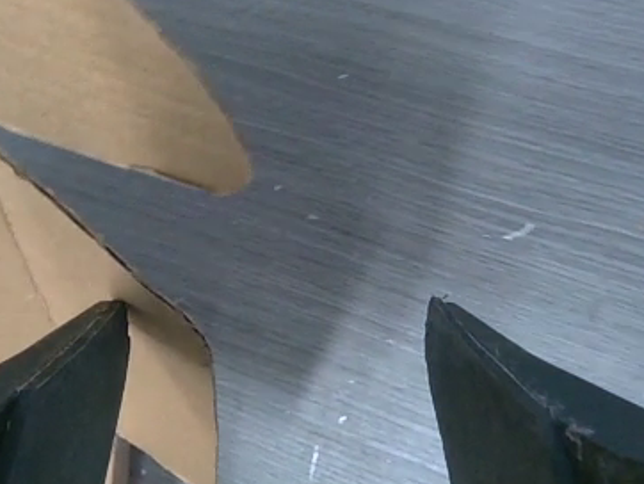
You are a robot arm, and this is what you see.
camera to the point at (394, 205) distance pls
Answer in mm. Return JSON.

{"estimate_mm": 309}

camera to the point at (397, 299) distance pls
Answer in mm. Return JSON.

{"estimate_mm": 310}

camera to the point at (499, 232) distance pls
Answer in mm. Return JSON.

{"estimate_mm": 300}

camera to the point at (265, 246) distance pls
Answer in mm. Return JSON.

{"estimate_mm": 322}

camera to the point at (315, 198) distance pls
Answer in mm. Return JSON.

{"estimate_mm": 317}

camera to the point at (75, 367) distance pls
Answer in mm. Return JSON.

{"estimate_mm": 111}

